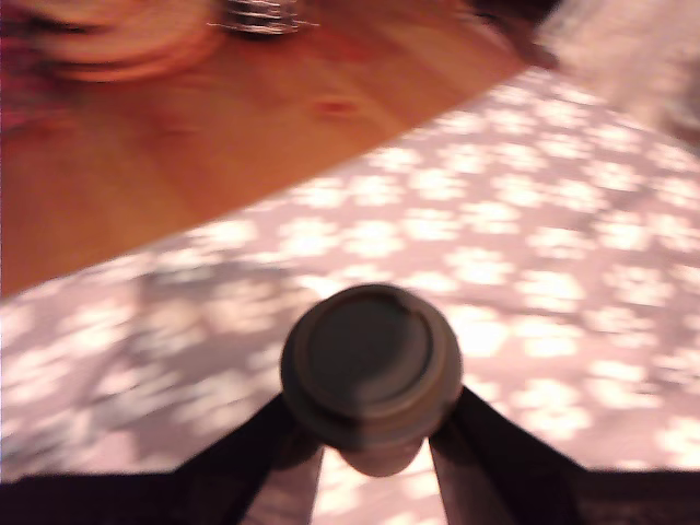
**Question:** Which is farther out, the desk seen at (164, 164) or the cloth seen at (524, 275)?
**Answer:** desk

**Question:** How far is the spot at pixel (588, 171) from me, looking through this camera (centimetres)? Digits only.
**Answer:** 37.6

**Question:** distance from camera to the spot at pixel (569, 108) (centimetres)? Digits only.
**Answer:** 42.3

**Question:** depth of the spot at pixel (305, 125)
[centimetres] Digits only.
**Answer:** 40.3

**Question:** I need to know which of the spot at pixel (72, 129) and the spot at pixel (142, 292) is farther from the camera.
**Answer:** spot at pixel (72, 129)

